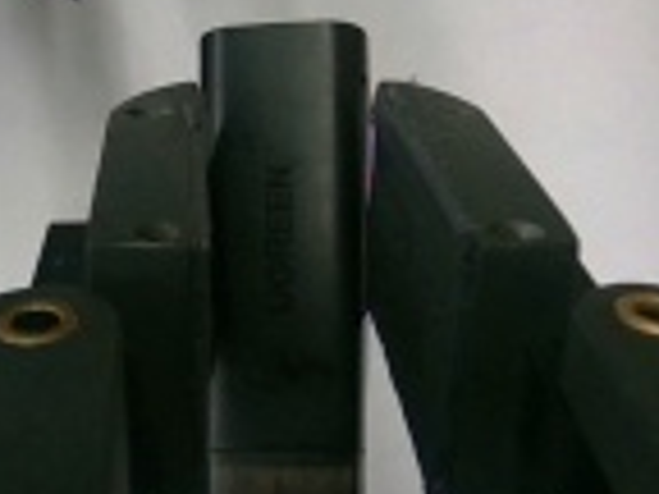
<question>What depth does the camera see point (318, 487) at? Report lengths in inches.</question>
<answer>Point (318, 487) sits about 3.5 in away.</answer>
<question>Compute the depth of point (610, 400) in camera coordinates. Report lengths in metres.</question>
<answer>Its depth is about 0.070 m.</answer>
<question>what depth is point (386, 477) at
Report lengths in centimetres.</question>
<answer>Roughly 21.0 cm from the viewpoint.</answer>
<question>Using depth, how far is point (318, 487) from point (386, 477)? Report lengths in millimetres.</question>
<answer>Best guess: 125 mm.</answer>
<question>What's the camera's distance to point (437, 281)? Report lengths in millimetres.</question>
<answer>It's 83 mm away.</answer>
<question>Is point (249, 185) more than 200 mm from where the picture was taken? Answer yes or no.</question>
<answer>No.</answer>
